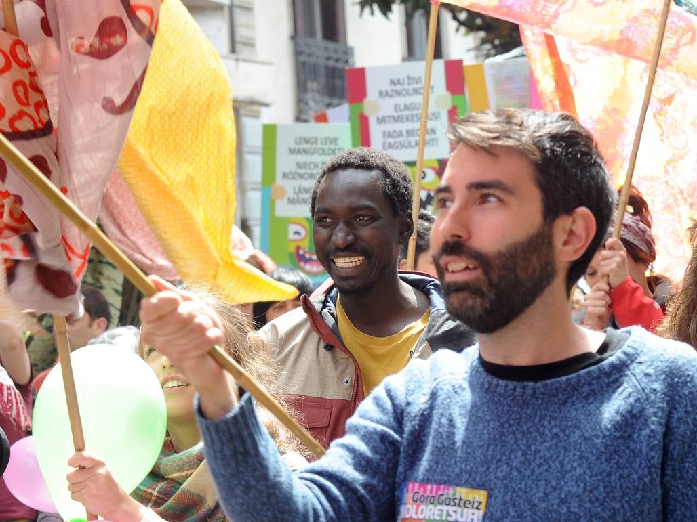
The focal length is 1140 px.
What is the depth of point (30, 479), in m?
2.930
